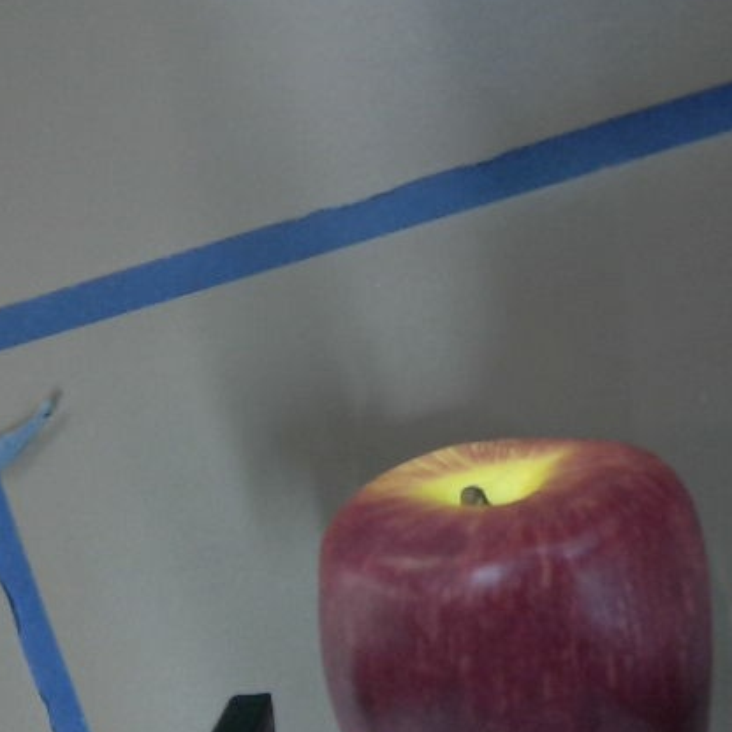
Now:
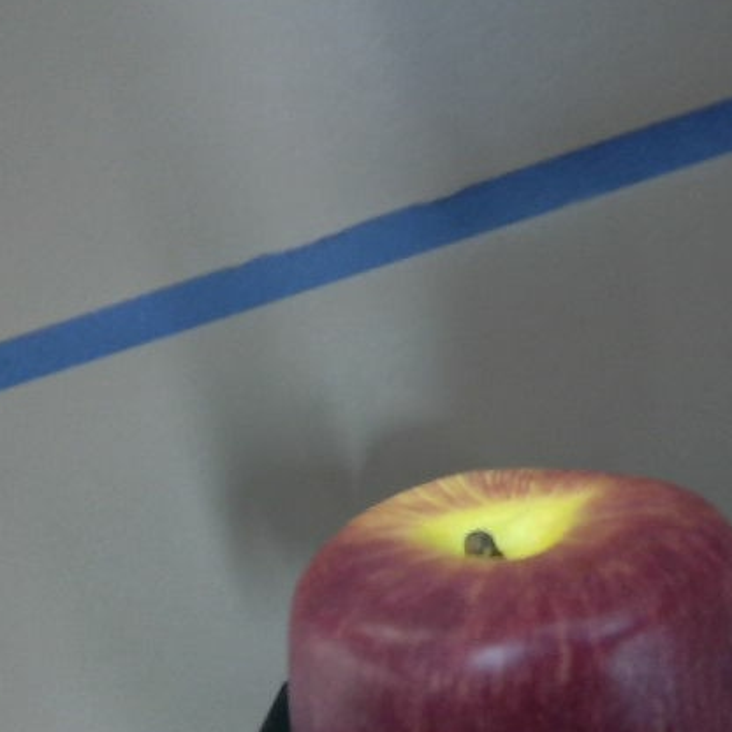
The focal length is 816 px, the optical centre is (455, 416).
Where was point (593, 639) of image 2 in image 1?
moved
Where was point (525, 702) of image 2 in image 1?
moved
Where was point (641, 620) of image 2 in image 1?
moved
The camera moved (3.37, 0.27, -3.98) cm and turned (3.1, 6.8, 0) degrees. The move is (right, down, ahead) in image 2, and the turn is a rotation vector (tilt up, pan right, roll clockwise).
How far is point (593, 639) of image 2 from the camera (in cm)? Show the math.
In image 1: it moved, so can't triangulate
Depth ~ 12.8 cm
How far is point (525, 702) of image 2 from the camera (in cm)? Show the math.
In image 1: it moved, so can't triangulate
Depth ~ 12.3 cm
